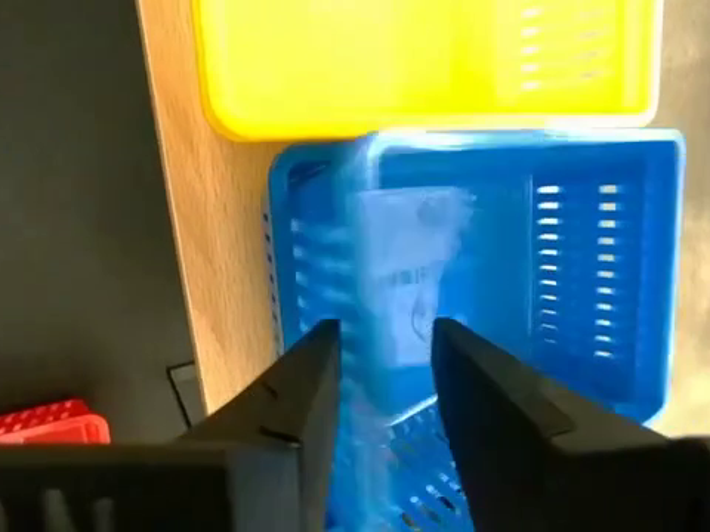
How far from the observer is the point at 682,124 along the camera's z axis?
2028 millimetres

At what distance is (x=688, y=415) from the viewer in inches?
93.70

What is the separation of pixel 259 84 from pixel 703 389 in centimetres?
294.7

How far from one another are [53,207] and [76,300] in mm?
55

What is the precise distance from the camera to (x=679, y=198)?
0.173 m

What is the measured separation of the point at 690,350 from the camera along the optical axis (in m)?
2.307

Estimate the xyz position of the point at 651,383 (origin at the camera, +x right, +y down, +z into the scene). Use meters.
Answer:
(0.116, 0.046, 0.188)

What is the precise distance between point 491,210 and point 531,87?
51mm

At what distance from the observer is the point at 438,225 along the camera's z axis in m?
0.185

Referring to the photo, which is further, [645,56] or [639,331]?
[639,331]

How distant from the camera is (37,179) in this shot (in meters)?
0.264

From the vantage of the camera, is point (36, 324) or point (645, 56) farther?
point (36, 324)

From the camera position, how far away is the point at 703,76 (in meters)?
2.050

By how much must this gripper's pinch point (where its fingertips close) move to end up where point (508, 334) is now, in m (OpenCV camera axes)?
(0.059, 0.013, 0.108)

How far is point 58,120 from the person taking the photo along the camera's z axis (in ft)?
0.867

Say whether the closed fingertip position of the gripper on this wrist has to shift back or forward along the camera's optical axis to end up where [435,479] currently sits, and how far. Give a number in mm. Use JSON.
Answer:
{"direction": "forward", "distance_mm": 48}

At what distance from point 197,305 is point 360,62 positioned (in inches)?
4.13

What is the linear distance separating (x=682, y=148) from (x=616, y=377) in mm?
92

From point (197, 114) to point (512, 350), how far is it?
6.48 inches

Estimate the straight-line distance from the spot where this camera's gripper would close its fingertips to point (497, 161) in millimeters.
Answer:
88

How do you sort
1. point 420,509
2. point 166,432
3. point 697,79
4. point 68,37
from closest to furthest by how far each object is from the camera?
point 420,509, point 68,37, point 166,432, point 697,79

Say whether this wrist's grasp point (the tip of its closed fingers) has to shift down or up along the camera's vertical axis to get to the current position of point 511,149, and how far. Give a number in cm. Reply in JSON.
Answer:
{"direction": "up", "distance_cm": 5.3}

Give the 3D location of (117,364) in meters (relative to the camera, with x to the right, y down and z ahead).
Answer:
(-0.146, 0.061, 0.296)

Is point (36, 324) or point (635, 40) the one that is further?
point (36, 324)

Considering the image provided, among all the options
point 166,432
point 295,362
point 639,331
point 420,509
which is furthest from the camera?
point 166,432

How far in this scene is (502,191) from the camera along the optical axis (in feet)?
0.657

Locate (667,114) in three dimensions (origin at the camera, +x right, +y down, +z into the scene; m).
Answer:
(1.288, -0.624, 1.976)
